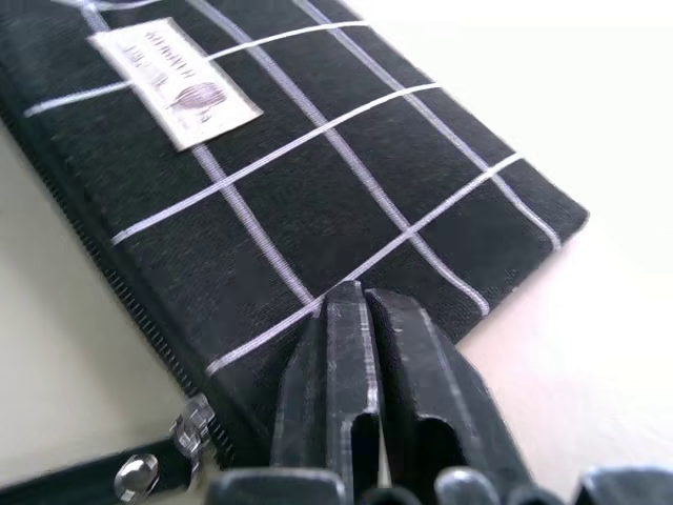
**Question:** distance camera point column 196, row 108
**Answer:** ~4.6 inches

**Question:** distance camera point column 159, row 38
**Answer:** ~5.1 inches

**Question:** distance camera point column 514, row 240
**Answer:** ~4.9 inches

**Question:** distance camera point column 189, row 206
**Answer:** ~4.1 inches

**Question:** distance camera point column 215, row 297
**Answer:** ~3.7 inches

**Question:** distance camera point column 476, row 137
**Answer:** ~5.6 inches

